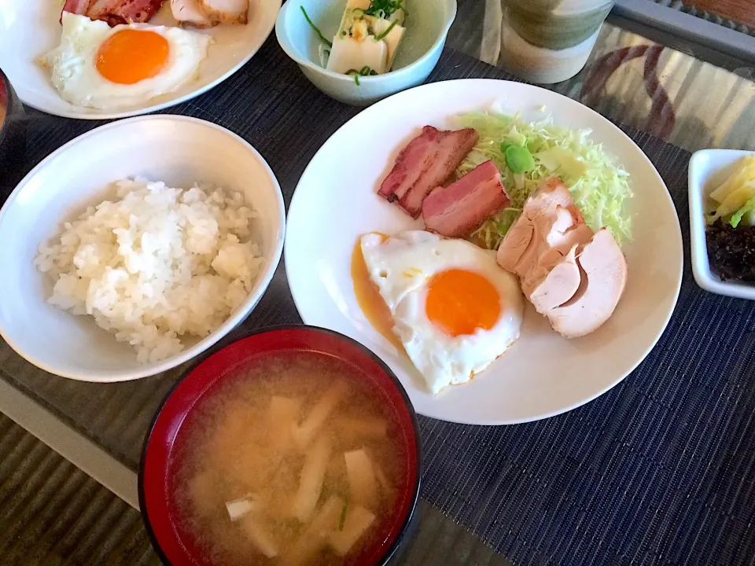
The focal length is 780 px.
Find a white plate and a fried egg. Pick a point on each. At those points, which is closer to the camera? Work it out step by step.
White plate: at (539, 347), depth ≈ 46.1 cm
Fried egg: at (121, 62), depth ≈ 57.2 cm
Depths: 46.1 < 57.2
Answer: white plate
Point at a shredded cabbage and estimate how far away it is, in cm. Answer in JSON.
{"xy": [550, 161], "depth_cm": 51.2}
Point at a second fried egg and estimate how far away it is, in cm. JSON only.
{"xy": [444, 303], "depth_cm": 48.0}
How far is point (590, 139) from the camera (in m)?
0.511
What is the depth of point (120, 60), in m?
0.574
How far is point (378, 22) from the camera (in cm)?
54.6
